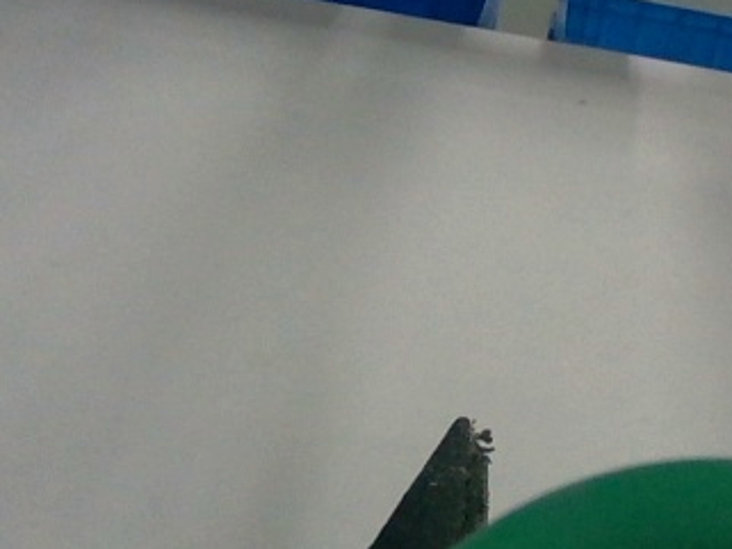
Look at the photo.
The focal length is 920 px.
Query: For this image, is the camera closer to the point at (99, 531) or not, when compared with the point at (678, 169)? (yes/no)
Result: Yes
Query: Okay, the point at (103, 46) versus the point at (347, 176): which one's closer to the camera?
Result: The point at (347, 176) is the nearer one.
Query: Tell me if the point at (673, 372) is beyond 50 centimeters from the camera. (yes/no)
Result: No
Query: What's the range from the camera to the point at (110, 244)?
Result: 41.8 centimeters, roughly.
